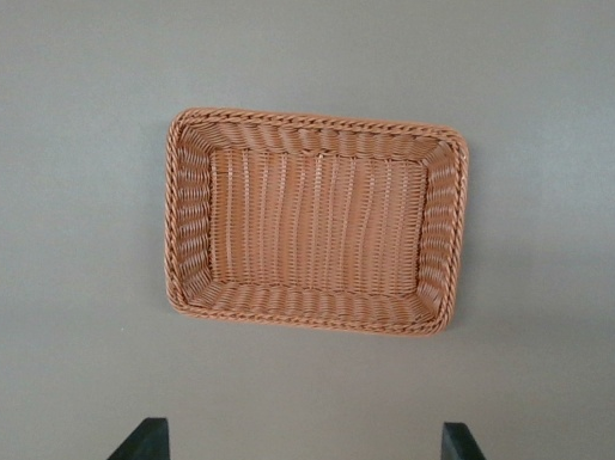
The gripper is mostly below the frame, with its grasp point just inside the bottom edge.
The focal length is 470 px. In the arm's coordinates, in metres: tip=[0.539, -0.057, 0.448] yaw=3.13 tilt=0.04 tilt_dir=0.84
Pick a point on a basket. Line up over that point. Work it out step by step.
Basket: pixel (177, 220)
Spot straight below the gripper: (337, 278)
Offset right in the picture ≈ -0.187 m
Offset up in the picture ≈ 0.080 m
Picture right, in the arm's axes = (cos(yaw), sin(yaw)) = (cos(3.13), sin(3.13)) = (-1.000, 0.012)
Picture up, in the arm's axes = (-sin(yaw), cos(yaw)) = (-0.012, -1.000)
Move = offset right * picture right + offset up * picture up = -0.187 * (-1.000, 0.012) + 0.080 * (-0.012, -1.000) = (0.186, -0.082) m
New position = tip + move = (0.539, -0.057) + (0.186, -0.082) = (0.725, -0.139) m
Length of the move = sqrt(0.186^2 + (-0.082)^2) = 0.203 m
Lined up already (within 0.02 m)? 0.203 >= 0.02, so no
